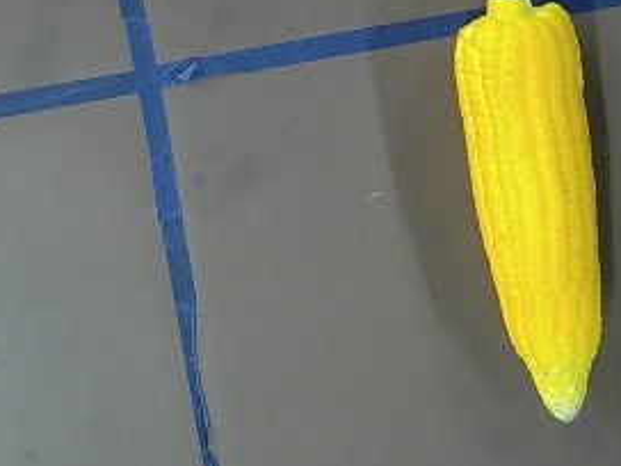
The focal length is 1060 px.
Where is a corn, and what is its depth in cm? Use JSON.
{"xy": [519, 74], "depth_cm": 42.3}
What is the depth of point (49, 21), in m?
0.455
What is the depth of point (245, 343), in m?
0.488
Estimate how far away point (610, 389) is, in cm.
50.2
